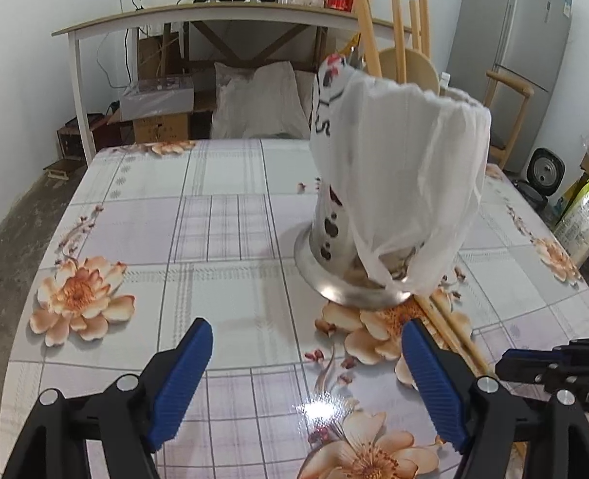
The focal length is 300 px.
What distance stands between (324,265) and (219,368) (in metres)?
0.113

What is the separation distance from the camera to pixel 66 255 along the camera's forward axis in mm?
231

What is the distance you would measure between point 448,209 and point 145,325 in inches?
8.52

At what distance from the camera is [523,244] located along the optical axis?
0.326 m

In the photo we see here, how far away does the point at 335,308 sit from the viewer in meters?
0.226

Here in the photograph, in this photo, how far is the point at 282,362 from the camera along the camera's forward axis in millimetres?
187

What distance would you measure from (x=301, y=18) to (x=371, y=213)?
2.631 ft

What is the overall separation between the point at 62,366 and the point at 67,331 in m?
0.031

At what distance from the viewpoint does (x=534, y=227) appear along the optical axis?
364 millimetres

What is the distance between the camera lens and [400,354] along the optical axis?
19.8 centimetres

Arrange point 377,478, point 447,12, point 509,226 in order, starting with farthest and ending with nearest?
point 447,12, point 509,226, point 377,478

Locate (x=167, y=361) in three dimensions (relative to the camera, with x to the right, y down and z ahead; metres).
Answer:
(-0.041, 0.038, 0.084)

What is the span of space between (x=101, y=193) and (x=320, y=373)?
1.023 ft

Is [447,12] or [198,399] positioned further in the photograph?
[447,12]

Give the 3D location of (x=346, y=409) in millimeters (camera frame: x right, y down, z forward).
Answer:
(32, 107, 165)

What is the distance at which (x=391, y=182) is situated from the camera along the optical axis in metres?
0.154

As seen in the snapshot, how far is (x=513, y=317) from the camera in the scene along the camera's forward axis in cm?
23.0

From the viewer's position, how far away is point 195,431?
0.143 m

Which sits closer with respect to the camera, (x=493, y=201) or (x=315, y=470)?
(x=315, y=470)

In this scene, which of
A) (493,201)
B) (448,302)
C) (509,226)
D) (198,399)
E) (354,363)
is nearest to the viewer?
(198,399)

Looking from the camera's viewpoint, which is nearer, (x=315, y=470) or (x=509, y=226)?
(x=315, y=470)

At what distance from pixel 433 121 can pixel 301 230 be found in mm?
181

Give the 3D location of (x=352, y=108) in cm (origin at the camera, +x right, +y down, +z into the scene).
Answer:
(3.0, -6.9, 14.6)
